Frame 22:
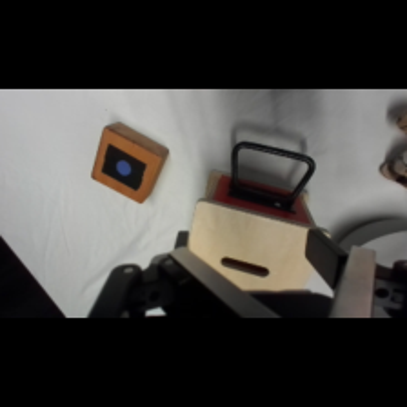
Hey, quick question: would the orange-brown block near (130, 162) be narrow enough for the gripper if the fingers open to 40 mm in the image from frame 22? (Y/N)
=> N
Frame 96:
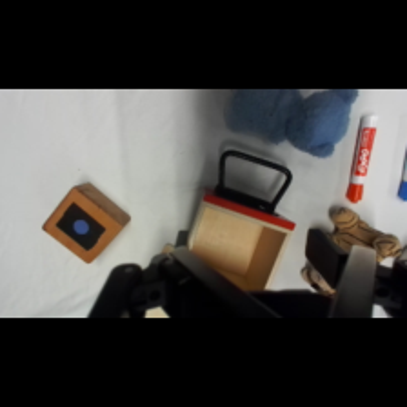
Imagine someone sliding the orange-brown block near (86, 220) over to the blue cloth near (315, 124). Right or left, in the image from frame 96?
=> right
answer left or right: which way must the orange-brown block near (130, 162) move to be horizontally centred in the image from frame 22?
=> right
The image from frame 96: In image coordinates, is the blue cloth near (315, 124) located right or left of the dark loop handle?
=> right
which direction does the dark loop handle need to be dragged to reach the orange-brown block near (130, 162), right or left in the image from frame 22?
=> left
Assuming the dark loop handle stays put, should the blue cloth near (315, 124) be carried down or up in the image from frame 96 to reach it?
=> down
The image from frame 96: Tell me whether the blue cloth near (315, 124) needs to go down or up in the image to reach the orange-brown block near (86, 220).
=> down
